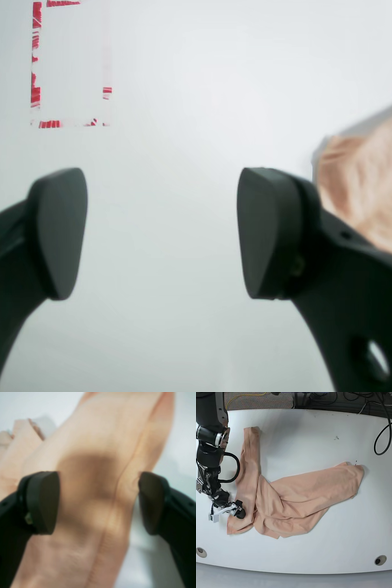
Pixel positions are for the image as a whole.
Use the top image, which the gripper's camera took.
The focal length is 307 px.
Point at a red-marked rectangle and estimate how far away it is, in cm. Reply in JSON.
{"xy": [67, 61], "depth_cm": 32.4}
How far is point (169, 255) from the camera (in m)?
0.28
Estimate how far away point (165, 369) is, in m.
0.25
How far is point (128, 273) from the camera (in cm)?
27.3
